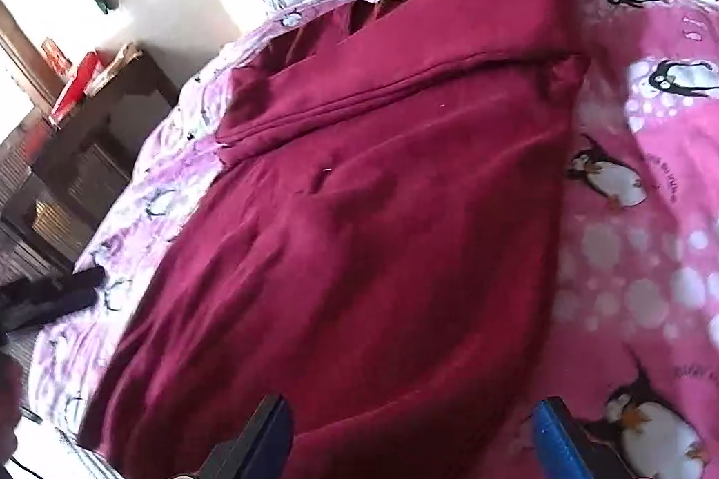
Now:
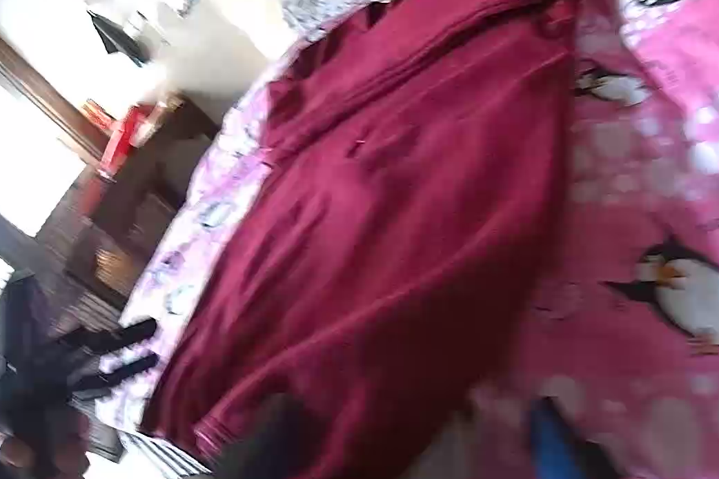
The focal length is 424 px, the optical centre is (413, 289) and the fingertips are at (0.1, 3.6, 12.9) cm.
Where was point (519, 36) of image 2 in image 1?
[517, 93]
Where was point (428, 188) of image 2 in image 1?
[400, 263]
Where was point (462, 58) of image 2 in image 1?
[450, 100]
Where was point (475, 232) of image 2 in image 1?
[453, 350]
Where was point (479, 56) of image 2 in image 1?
[469, 106]
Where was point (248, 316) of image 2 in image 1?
[194, 355]
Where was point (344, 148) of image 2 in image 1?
[308, 175]
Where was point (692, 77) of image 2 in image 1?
[693, 191]
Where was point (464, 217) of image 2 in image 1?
[438, 315]
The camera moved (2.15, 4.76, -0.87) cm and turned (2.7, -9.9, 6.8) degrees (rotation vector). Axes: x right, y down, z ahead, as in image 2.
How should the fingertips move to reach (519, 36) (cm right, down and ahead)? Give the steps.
In image 1: (517, 93)
Lens distortion: too large to triangulate
Estimated depth ≈ 23.9 cm
Right of the camera ≈ 7.1 cm
Down from the camera ≈ -16.8 cm
From the fingertips = (right, down, depth) - fingertips = (7.1, -16.8, 23.9) - (0.1, 3.6, 12.9) = (7.0, -20.4, 11.0) cm
Would the fingertips close on that exact spot? no
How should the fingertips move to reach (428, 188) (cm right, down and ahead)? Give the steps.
In image 1: (400, 263)
Lens distortion: small
Without the rotation = (400, 263) rotated by (-2.7, 9.9, -6.8) degrees = (472, 280)
Parallax in y = 280 - 188 = 92 px
Pixels from centre = 280 - 289 = -9 px
Depth = (focal length × move down - pixels from centre × move ahead) / parallax = (424 × 4.76 - (-9) × (-0.87)) / 92 = (2018.24 - 7.83) / 92 = 2010.41 / 92 = 21.9 cm
Right of the camera = (x - centre x) × depth / focal length = (428 - 413) × 21.9 / 424 = 0.8 cm
Down from the camera = (y - centre y) × depth / focal length = (188 - 289) × 21.9 / 424 = -5.2 cm
From the fingertips = (right, down, depth) - fingertips = (0.8, -5.2, 21.9) - (0.1, 3.6, 12.9) = (0.7, -8.8, 9.0) cm
Would the fingertips close on that exact spot? no
